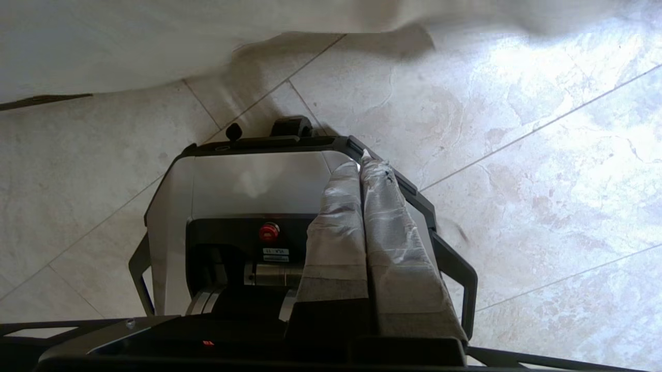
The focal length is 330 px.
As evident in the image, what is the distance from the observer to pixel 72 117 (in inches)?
29.27

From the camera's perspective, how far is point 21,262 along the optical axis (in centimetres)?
97.9

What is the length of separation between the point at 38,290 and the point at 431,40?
1304 millimetres

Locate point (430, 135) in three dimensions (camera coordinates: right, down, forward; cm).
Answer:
(18.3, -10.1, 63.4)

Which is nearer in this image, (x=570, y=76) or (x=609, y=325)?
(x=570, y=76)

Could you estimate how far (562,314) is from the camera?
2.446 feet

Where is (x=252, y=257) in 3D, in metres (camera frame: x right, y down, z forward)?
(-0.129, 0.110, 0.528)

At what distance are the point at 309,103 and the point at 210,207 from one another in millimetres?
283

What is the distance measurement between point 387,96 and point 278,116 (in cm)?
21.7

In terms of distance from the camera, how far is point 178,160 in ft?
1.563

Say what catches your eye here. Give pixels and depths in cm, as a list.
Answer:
- tiled floor [542,155]: 61.6 cm

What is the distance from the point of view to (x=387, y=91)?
61.6cm

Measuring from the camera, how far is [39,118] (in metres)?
0.758

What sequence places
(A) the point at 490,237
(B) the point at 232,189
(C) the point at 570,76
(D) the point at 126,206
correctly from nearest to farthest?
(B) the point at 232,189, (C) the point at 570,76, (A) the point at 490,237, (D) the point at 126,206

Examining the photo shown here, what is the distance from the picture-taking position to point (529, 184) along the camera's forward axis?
64.2 centimetres

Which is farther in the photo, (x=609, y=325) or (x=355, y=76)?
(x=609, y=325)

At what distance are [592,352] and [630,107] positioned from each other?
571 mm

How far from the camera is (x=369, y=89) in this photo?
619 millimetres
